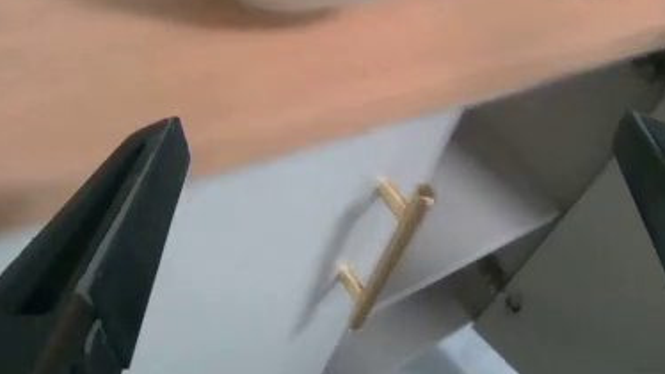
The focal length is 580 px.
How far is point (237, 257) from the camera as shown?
257 mm

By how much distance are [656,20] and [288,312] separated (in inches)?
10.63

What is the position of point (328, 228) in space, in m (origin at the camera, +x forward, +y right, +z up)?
(0.291, -0.002, -0.020)

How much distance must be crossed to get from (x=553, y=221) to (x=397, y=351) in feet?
1.045

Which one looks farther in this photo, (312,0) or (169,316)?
(169,316)

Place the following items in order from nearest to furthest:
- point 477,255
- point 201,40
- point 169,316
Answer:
point 201,40
point 169,316
point 477,255

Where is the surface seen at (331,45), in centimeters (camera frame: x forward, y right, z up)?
(21.0, 0.0, 5.2)

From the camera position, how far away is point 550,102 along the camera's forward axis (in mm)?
718

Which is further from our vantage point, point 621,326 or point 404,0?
point 621,326

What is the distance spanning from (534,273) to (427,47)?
668 millimetres

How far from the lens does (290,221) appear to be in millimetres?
259

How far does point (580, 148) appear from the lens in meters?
0.700

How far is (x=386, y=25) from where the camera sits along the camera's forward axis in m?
0.230

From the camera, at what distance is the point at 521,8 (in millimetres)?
274

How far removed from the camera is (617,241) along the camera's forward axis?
2.286 ft

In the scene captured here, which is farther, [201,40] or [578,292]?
[578,292]

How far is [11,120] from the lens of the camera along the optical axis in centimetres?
15.1

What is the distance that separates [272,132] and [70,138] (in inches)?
2.15

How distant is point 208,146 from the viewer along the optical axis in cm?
16.4

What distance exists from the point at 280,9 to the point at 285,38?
1.1 cm

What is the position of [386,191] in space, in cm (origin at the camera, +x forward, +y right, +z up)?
(29.3, 2.8, -0.2)

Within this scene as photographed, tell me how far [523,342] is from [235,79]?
823 millimetres

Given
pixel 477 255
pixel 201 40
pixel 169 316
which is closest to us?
pixel 201 40
